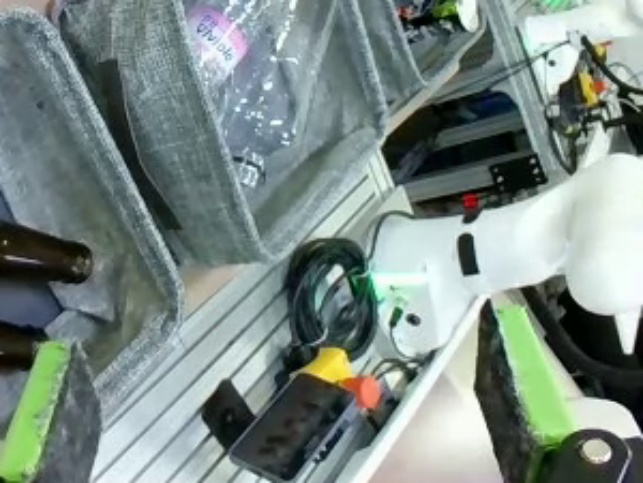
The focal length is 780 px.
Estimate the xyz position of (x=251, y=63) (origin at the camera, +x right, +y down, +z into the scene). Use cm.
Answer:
(-6.1, -15.7, 67.5)

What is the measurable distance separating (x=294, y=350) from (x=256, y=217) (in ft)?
1.14

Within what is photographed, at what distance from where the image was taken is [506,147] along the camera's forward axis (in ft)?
7.86

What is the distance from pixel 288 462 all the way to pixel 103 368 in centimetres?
33.3

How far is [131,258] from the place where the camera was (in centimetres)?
48.5

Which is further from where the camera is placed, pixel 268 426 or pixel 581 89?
pixel 581 89

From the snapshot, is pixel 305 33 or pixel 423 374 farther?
pixel 423 374

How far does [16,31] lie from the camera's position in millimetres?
413

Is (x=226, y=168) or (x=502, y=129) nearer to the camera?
(x=226, y=168)

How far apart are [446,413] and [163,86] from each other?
2.520 ft

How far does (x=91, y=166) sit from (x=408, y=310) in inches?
26.19

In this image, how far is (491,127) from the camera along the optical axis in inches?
94.70

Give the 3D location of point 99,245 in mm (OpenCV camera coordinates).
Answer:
(-142, 4, 486)

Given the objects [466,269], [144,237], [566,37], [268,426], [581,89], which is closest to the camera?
[144,237]

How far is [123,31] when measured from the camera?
47.6cm

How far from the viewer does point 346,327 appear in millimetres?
993

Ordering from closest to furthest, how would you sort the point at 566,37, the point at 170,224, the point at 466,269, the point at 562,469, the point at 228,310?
the point at 562,469 → the point at 170,224 → the point at 228,310 → the point at 466,269 → the point at 566,37

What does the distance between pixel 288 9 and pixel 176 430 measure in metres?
0.42

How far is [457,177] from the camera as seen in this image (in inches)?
91.49

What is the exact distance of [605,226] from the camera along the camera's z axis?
880mm

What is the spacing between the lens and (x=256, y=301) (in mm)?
896

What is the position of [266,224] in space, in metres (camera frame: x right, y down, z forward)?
(-0.042, -0.013, 0.597)

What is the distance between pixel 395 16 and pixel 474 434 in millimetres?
644
